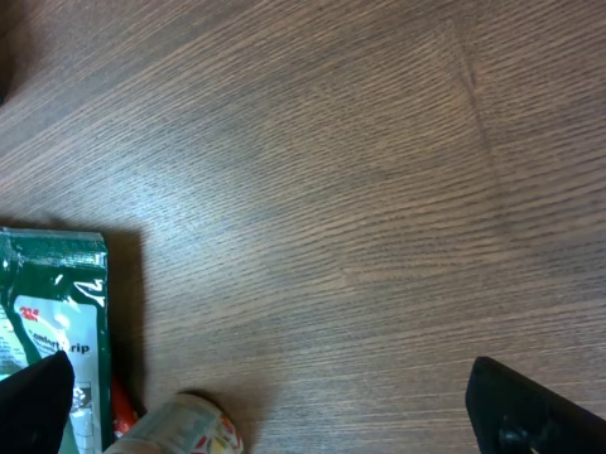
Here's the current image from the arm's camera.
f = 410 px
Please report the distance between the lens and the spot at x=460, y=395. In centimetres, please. 20.0
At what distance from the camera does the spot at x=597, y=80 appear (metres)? 0.163
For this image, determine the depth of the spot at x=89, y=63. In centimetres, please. 22.9
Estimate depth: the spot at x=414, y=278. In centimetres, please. 19.6
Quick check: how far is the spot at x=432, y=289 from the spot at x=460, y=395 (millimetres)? 53
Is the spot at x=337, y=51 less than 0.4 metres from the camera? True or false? True
